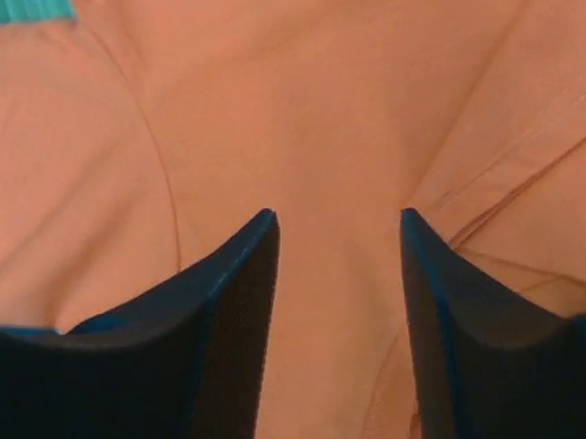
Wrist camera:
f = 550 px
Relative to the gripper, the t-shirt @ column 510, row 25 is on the right.
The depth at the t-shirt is 8.5 in.
